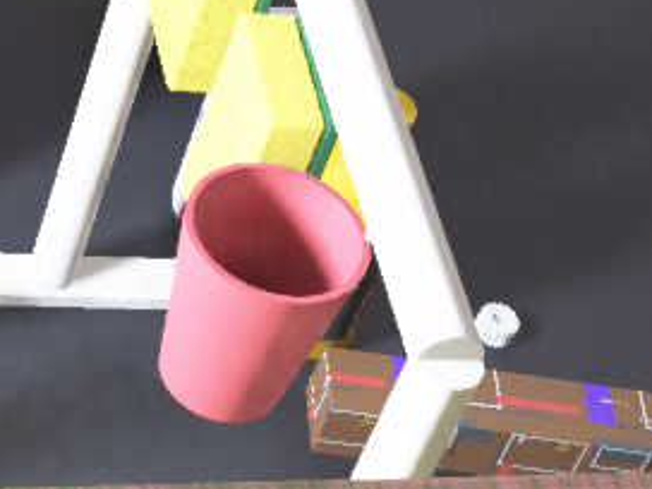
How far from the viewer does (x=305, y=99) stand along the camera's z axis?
995 mm

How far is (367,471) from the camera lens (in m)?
0.925

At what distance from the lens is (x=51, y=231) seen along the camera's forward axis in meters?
1.346

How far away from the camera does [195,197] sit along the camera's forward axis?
3.121 ft

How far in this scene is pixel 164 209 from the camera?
1.457m
